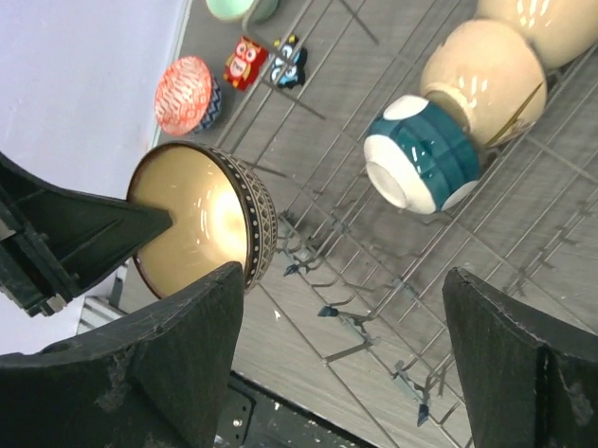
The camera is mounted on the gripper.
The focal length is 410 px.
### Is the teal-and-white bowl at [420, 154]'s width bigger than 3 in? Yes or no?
Yes

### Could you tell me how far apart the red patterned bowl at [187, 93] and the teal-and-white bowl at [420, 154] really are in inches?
16.2

